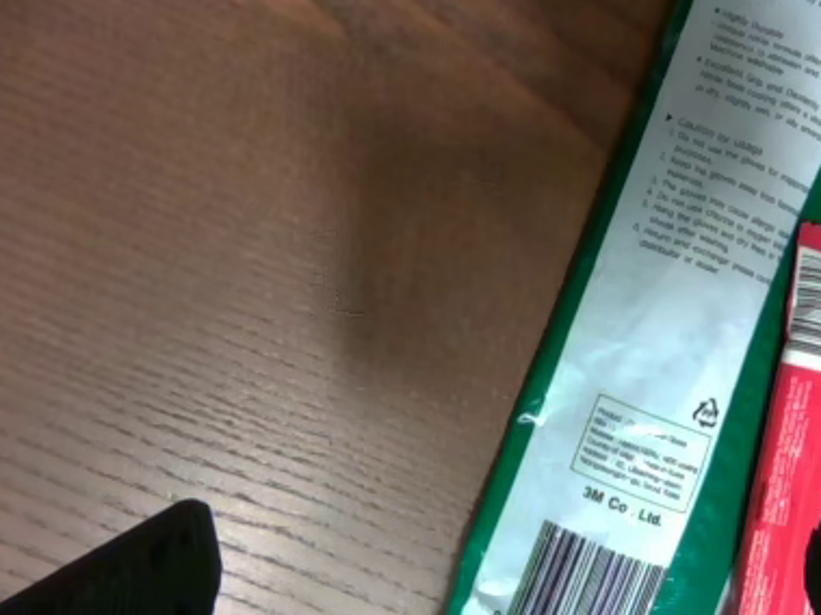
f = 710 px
With the gripper at the image centre, which of its sides is less likely to bump the black printed barcode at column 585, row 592, left or right?
Left.
If this image were split down the middle into two tiles, which tile would lack the black printed barcode, right or left?
Left.
